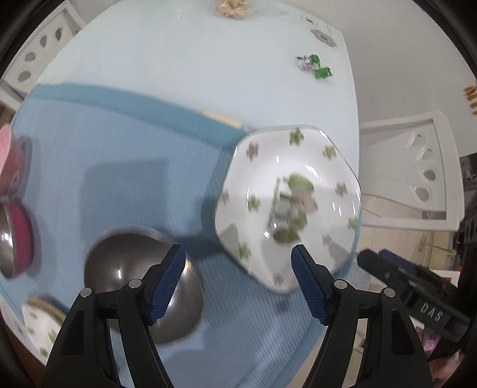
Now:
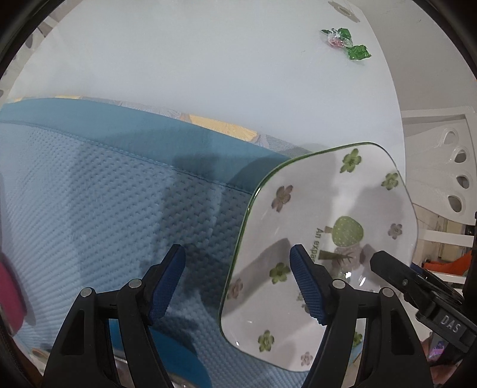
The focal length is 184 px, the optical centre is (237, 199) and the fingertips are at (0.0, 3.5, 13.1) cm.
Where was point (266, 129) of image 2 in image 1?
[248, 122]
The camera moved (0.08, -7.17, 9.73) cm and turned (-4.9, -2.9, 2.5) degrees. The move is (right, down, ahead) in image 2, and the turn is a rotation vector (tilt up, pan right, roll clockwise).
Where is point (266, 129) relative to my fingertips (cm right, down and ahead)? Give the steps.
In image 1: (248, 122)
Lens distortion: too large to triangulate
Depth ≈ 14.4 cm
Right of the camera ≈ 2.5 cm
Down from the camera ≈ -5.8 cm
From the fingertips = (right, down, depth) - fingertips = (2.5, -5.8, 14.4) - (0.0, 3.5, 13.1) = (2.5, -9.3, 1.3) cm
Is that point where the fingertips would close? no
